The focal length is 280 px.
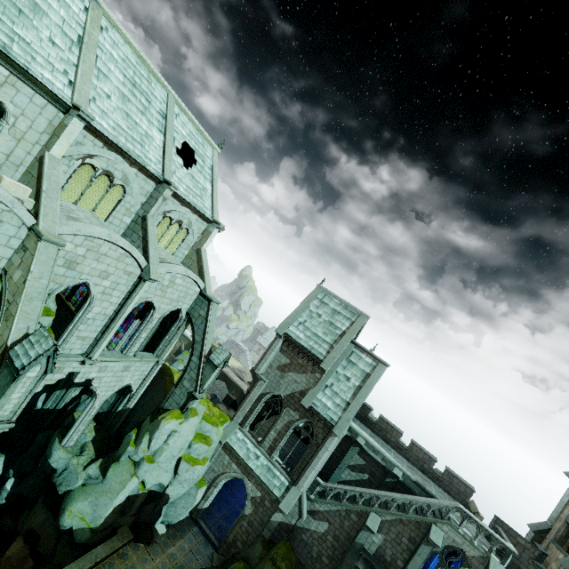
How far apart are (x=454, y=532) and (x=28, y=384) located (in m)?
24.9

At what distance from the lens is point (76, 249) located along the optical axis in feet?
44.3

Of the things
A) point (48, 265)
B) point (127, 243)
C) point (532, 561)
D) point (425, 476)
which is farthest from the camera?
point (425, 476)

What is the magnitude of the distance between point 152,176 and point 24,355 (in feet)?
41.0

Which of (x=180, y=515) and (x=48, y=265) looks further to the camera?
(x=180, y=515)

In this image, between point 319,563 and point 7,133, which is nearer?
point 7,133

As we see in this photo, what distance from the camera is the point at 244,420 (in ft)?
79.4

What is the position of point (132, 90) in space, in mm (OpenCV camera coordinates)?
(-9183, -11768, 17234)

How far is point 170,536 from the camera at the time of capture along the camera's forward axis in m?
20.4

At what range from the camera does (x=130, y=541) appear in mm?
18469

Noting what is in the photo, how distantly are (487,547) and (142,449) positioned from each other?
924 inches

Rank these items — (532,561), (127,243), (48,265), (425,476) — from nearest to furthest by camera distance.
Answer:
(48,265), (127,243), (532,561), (425,476)

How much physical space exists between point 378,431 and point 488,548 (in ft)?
32.3

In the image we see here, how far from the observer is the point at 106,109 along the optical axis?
49.7 feet

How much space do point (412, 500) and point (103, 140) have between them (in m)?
29.4

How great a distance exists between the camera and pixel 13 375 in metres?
9.55

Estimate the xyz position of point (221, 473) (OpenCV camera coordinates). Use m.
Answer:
(-5.06, 15.25, 22.97)

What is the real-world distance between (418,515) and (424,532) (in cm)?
99

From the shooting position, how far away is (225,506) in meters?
25.6

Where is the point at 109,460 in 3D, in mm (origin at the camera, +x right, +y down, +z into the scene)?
(-12041, 12103, 19609)

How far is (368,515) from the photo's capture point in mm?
20203

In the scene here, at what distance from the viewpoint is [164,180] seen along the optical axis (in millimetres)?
18391

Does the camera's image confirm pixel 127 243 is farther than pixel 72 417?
No
